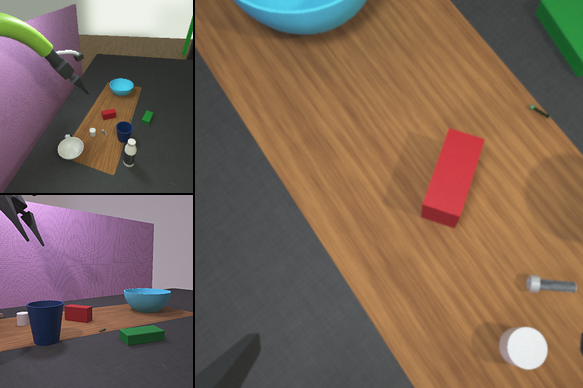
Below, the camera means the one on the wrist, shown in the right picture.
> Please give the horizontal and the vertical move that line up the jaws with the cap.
Needs 8.3 cm to the right and 11.0 cm down to point at the cap.
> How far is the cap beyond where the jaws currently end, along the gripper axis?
About 16.6 cm, forward only.
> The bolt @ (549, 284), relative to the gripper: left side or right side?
Right, judging by the image.
